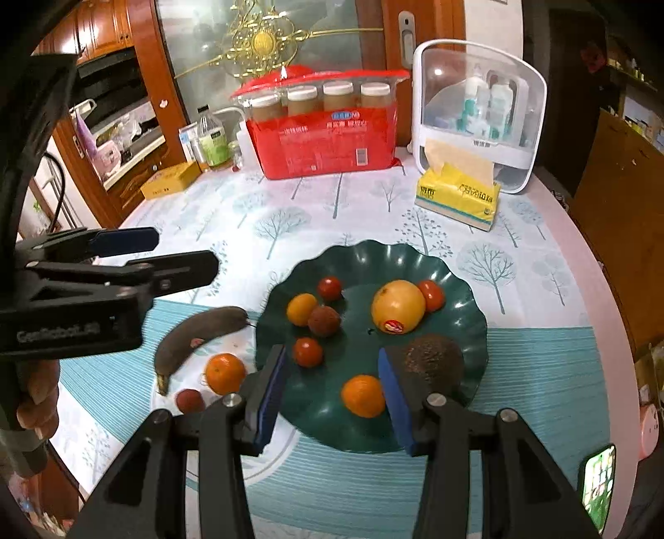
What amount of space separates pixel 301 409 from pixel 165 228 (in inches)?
19.25

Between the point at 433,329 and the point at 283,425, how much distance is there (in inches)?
7.20

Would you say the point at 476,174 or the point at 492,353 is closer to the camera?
the point at 492,353

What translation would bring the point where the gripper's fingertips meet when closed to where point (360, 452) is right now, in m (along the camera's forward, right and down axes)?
(0.044, 0.021, 0.100)

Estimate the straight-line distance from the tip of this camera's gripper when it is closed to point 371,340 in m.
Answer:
0.136

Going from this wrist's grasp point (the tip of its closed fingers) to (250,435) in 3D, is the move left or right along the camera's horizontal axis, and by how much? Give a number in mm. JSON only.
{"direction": "left", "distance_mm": 25}

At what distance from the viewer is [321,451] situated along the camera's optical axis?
19.9 centimetres

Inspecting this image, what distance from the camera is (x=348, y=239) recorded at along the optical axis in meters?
0.366

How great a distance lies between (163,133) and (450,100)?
85.7cm

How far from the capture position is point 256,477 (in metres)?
0.184

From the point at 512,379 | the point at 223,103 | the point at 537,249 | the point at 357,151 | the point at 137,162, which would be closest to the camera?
the point at 512,379

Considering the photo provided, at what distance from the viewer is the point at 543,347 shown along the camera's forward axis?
0.223m

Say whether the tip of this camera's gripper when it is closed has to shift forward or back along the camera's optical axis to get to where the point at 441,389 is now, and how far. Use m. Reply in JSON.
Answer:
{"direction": "forward", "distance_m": 0.046}

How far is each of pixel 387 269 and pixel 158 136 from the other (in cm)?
194.8

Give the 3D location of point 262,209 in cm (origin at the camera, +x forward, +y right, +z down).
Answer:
(44.4, -13.2, -14.1)

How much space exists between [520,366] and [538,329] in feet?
0.205

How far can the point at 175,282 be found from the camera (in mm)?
103

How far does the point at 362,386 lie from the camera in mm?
197

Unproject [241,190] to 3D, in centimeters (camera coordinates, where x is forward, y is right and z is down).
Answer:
(50.6, -20.2, -20.9)

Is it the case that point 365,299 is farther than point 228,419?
Yes

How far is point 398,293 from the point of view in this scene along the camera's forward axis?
0.768ft

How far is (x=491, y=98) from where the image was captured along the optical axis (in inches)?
13.08

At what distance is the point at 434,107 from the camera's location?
1.171 feet

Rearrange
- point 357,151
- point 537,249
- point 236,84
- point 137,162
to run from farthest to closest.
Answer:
point 137,162, point 236,84, point 357,151, point 537,249

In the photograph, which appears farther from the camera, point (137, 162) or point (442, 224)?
point (137, 162)

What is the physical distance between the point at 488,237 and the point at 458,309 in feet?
0.563

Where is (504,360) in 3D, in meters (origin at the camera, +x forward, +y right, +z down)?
(0.226, 0.190, 0.083)
